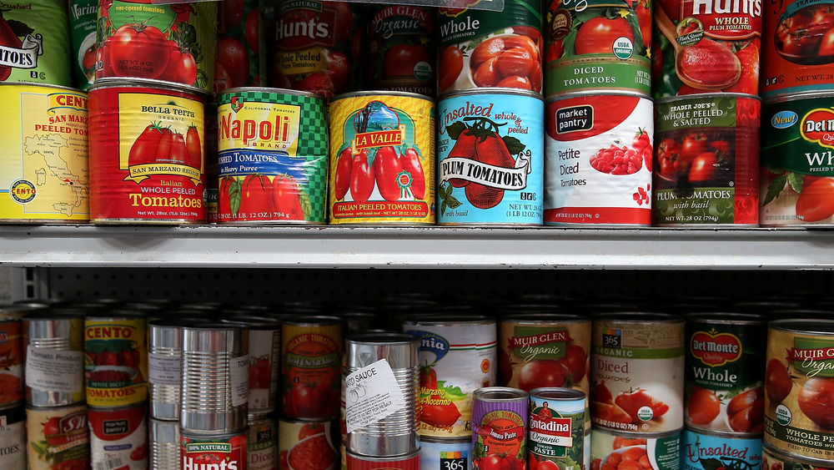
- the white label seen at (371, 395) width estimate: 66 millimetres
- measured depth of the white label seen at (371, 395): 731 millimetres
